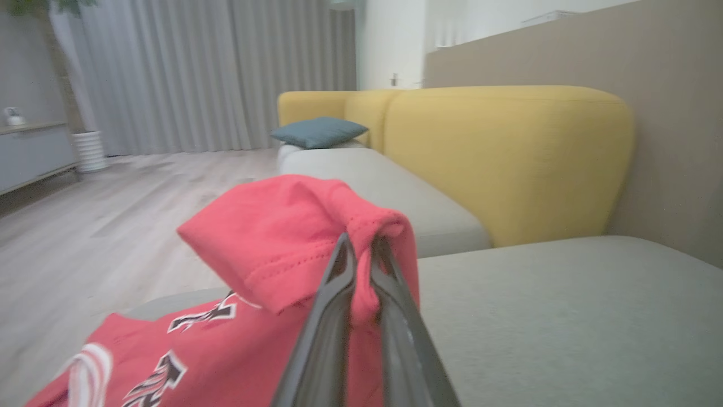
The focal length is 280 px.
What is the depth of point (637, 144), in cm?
66.7
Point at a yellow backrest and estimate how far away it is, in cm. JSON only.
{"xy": [521, 148], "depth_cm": 66.4}
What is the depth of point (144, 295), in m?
0.967
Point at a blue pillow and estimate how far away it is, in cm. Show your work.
Location: (322, 131)
Opposite edges: (281, 140), (360, 125)
Apparent span = √((360 - 281)² + (140 - 125)²) = 80 px
Real span ≈ 51.9 cm
Distance from the camera = focal length · real span / apparent span = 280 · 51.9 / 80 = 181.7 cm
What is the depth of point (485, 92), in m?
0.839
